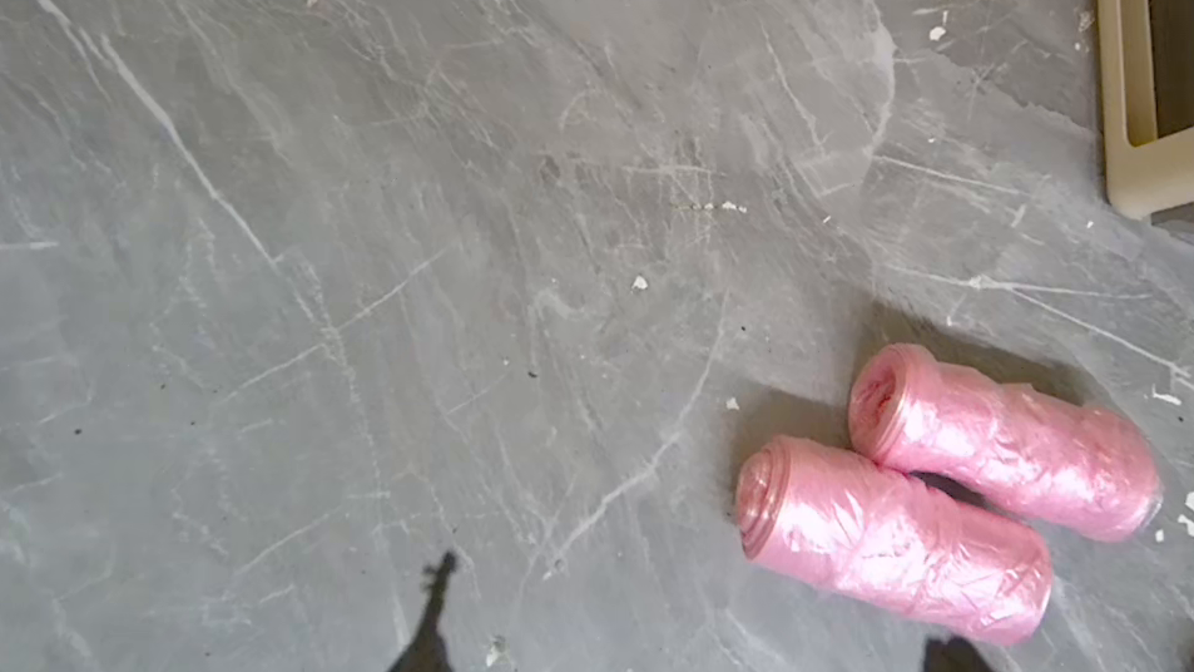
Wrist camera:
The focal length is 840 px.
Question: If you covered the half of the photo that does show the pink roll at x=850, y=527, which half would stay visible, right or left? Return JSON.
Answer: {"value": "left"}

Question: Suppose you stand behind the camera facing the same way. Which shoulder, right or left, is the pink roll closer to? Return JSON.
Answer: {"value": "right"}

